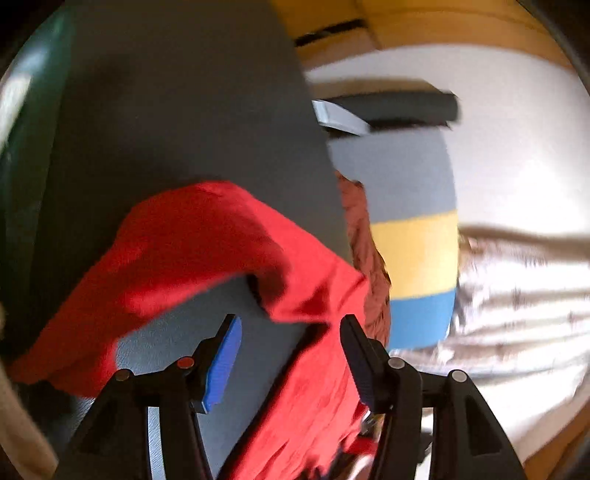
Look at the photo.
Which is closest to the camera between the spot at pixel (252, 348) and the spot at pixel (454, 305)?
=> The spot at pixel (252, 348) is the nearer one.
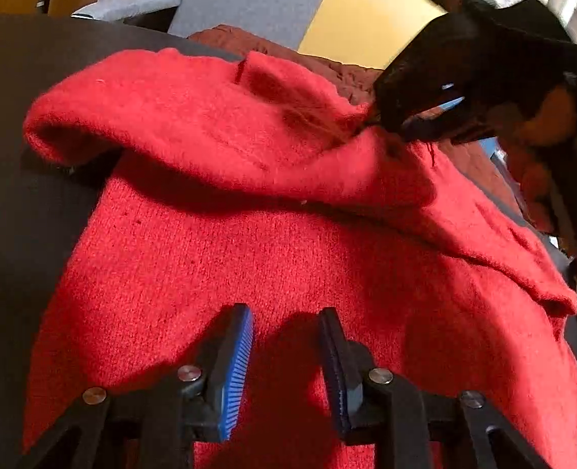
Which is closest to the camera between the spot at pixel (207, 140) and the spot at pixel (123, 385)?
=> The spot at pixel (123, 385) is the nearer one.
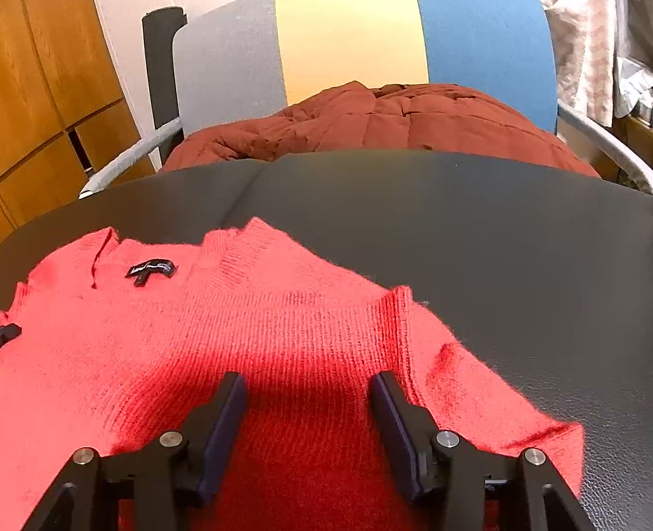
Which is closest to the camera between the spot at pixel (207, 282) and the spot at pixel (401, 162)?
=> The spot at pixel (207, 282) is the nearer one.
